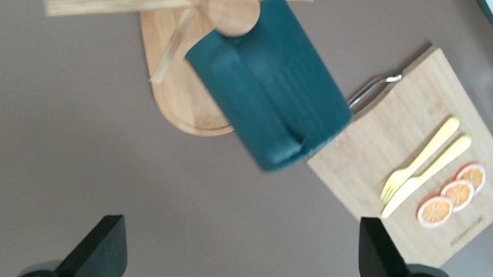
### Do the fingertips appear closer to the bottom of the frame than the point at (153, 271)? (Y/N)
N.

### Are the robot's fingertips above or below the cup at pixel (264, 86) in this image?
Below.

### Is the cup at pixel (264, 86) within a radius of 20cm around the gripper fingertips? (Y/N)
Y.

